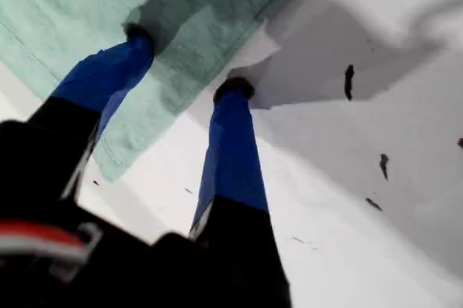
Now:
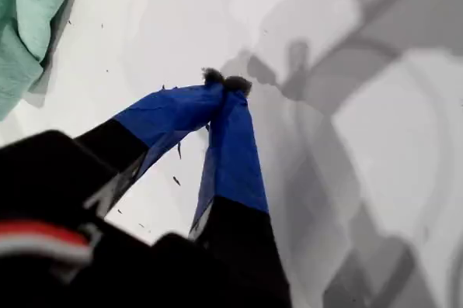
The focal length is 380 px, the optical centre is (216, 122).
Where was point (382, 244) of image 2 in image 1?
out of view
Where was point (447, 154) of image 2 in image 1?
out of view
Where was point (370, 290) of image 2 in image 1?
out of view
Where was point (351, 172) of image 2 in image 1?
out of view
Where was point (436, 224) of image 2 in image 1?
out of view
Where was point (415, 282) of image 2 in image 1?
out of view
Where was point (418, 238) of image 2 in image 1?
out of view
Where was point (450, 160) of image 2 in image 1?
out of view
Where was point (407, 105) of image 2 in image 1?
out of view
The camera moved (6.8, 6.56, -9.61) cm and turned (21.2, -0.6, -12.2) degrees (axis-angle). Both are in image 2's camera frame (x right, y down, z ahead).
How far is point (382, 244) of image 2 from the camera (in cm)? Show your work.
Match in image 1: out of view, so can't triangulate
Depth by eye ≈ 18.9 cm
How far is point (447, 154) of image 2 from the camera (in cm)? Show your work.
Match in image 1: out of view, so can't triangulate
Depth by eye ≈ 16.7 cm
